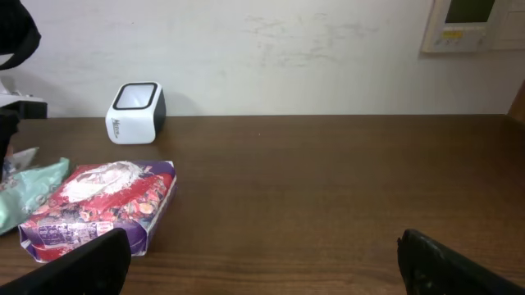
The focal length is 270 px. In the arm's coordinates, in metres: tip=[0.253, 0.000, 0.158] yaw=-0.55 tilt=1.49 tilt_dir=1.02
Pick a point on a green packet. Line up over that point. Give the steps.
Green packet: at (22, 192)
Spot straight below the gripper: below the picture
Offset right in the picture ≈ -0.309 m
Offset up in the picture ≈ 0.199 m
Picture right, in the arm's axes = (cos(yaw), sin(yaw)) = (cos(-0.55), sin(-0.55)) = (0.853, -0.523)
Picture up, in the arm's axes = (-sin(yaw), cos(yaw)) = (0.523, 0.853)
Move = offset right × picture right + offset up × picture up = -0.309 × (0.853, -0.523) + 0.199 × (0.523, 0.853) = (-0.160, 0.331) m
Target = tip + move = (0.253, 0.000) + (-0.160, 0.331) = (0.093, 0.331) m
Distance to move = √((-0.160)² + 0.331²) = 0.368 m
Lined up before the move (within 0.02 m)? 0.368 ≥ 0.02, so no
